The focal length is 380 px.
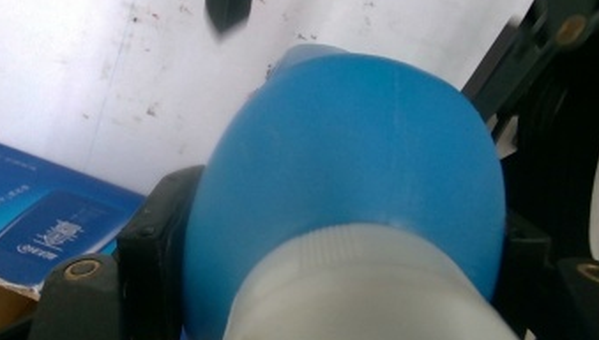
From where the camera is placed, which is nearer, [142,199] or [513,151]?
[142,199]

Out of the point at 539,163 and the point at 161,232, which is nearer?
the point at 161,232

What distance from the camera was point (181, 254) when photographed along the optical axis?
0.255 ft

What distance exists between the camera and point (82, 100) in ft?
1.050

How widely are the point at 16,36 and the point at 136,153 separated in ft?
0.445

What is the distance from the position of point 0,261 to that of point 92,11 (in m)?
0.207

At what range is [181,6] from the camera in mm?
306

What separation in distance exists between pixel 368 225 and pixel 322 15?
0.948ft

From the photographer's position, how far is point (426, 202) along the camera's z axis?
0.068 metres

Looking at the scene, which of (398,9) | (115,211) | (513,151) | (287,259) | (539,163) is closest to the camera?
(287,259)

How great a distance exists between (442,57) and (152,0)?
24.7cm

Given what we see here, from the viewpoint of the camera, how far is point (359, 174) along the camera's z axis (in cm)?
6.7

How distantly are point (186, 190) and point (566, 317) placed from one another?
0.249ft

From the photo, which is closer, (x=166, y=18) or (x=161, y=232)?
(x=161, y=232)

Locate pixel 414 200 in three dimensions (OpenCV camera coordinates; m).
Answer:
(0.020, 0.005, 0.068)

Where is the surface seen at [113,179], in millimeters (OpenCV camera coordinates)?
(-172, 9, 343)

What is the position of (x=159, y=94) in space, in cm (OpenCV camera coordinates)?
(-12.1, -6.5, 32.5)

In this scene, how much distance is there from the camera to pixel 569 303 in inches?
2.56

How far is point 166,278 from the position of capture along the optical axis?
0.072 meters

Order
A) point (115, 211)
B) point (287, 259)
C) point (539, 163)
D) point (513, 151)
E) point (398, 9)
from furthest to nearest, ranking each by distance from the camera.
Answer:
point (513, 151)
point (539, 163)
point (398, 9)
point (115, 211)
point (287, 259)

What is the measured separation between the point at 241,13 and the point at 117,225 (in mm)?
209

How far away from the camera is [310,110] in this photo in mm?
70

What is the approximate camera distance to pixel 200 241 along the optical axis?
0.073 meters
